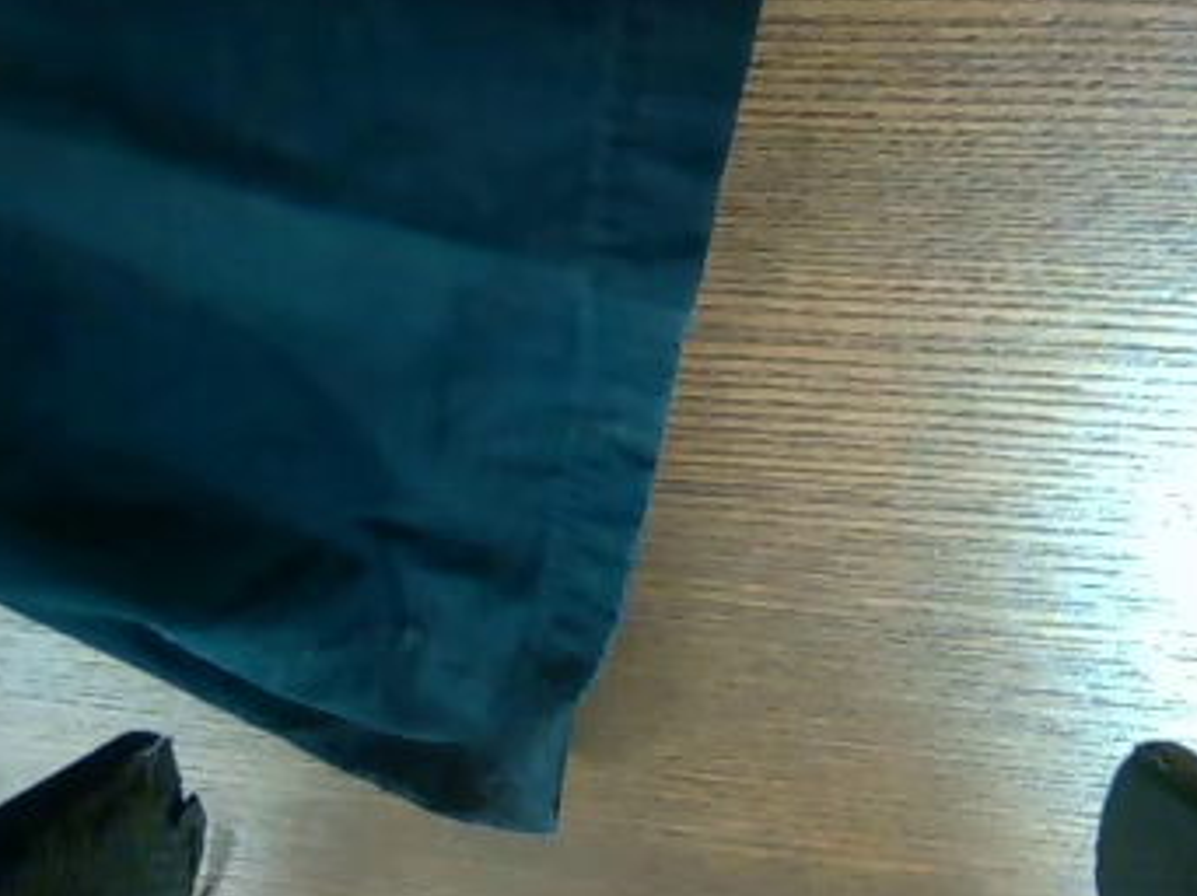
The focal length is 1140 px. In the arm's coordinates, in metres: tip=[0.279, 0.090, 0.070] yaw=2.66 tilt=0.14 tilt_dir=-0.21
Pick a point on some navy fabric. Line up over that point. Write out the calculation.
Navy fabric: pixel (138, 99)
Where the gripper would land: (721, 374)
Gap right in the image ≈ -0.082 m
Gap up in the image ≈ 0.037 m
Image right, in the arm's axes = (cos(yaw), sin(yaw)) = (cos(2.66), sin(2.66)) = (-0.886, 0.463)
Image up, in the arm's axes = (-sin(yaw), cos(yaw)) = (-0.463, -0.886)
Move = gap right · image right + gap up · image up = -0.082 · (-0.886, 0.463) + 0.037 · (-0.463, -0.886) = (0.056, -0.071) m
New position = tip + move = (0.279, 0.090) + (0.056, -0.071) = (0.335, 0.019) m
Distance to move = √(0.056² + (-0.071)²) = 0.090 m
Lined up before the move (within 0.02 m)? 0.090 ≥ 0.02, so no
